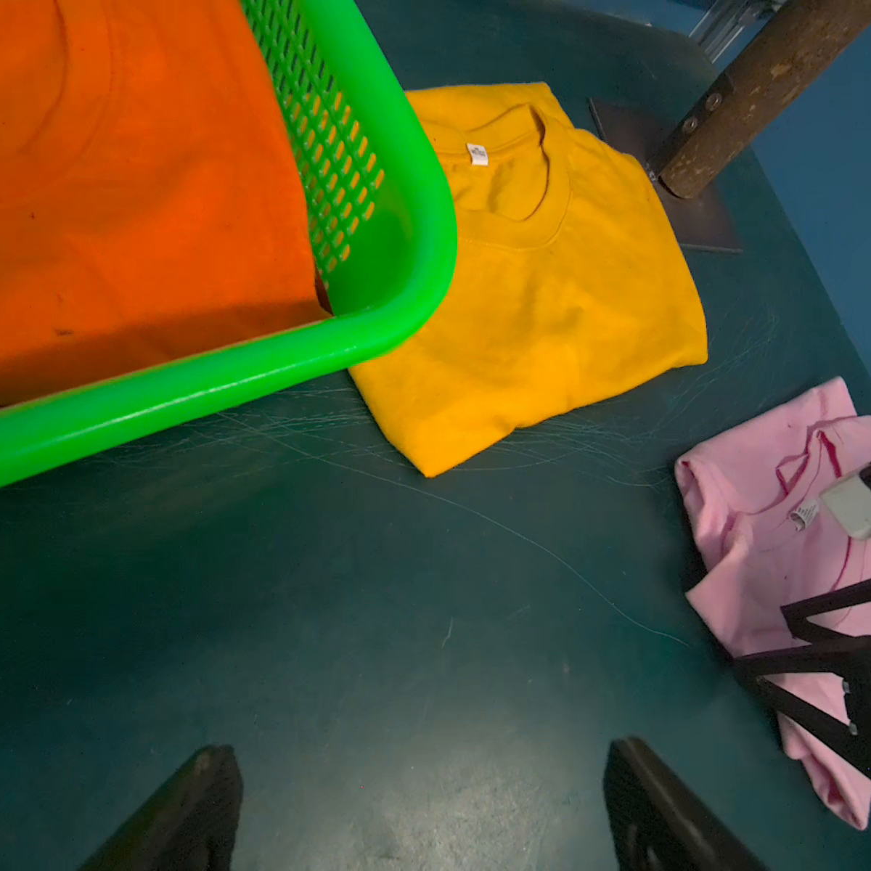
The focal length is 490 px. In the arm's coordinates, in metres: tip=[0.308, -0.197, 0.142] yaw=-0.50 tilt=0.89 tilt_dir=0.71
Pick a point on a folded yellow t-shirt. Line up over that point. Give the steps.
Folded yellow t-shirt: pixel (551, 303)
Where the gripper would land: (304, 681)
Offset right in the picture ≈ 0.134 m
Offset up in the picture ≈ 0.204 m
Picture right, in the arm's axes = (cos(yaw), sin(yaw)) = (cos(-0.50), sin(-0.50)) = (0.878, -0.479)
Picture up, in the arm's axes = (-sin(yaw), cos(yaw)) = (0.479, 0.878)
Move = offset right · picture right + offset up · picture up = 0.134 · (0.878, -0.479) + 0.204 · (0.479, 0.878) = (0.215, 0.115) m
Goal = tip + move = (0.308, -0.197) + (0.215, 0.115) = (0.523, -0.082) m
Length of the move = √(0.215² + 0.115²) = 0.244 m
Lined up already (within 0.02 m)? 0.244 ≥ 0.02, so no
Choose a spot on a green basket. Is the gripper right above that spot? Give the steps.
Green basket: pixel (160, 406)
Where the gripper would land: (304, 681)
Offset right in the picture ≈ -0.061 m
Offset up in the picture ≈ 0.069 m
Picture right, in the arm's axes = (cos(yaw), sin(yaw)) = (cos(-0.50), sin(-0.50)) = (0.878, -0.479)
Picture up, in the arm's axes = (-sin(yaw), cos(yaw)) = (0.479, 0.878)
Move = offset right · picture right + offset up · picture up = -0.061 · (0.878, -0.479) + 0.069 · (0.479, 0.878) = (-0.021, 0.090) m
Goal = tip + move = (0.308, -0.197) + (-0.021, 0.090) = (0.287, -0.107) m
Length of the move = √((-0.021)² + 0.090²) = 0.092 m
Lined up (within 0.02 m)? 0.092 ≥ 0.02, so no
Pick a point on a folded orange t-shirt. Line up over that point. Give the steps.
Folded orange t-shirt: pixel (1, 187)
Where the gripper would land: (304, 681)
Offset right in the picture ≈ -0.136 m
Offset up in the picture ≈ 0.170 m
Picture right, in the arm's axes = (cos(yaw), sin(yaw)) = (cos(-0.50), sin(-0.50)) = (0.878, -0.479)
Picture up, in the arm's axes = (-sin(yaw), cos(yaw)) = (0.479, 0.878)
Move = offset right · picture right + offset up · picture up = -0.136 · (0.878, -0.479) + 0.170 · (0.479, 0.878) = (-0.038, 0.214) m
Goal = tip + move = (0.308, -0.197) + (-0.038, 0.214) = (0.270, 0.017) m
Length of the move = √((-0.038)² + 0.214²) = 0.217 m
Lined up already (within 0.02 m)? 0.217 ≥ 0.02, so no
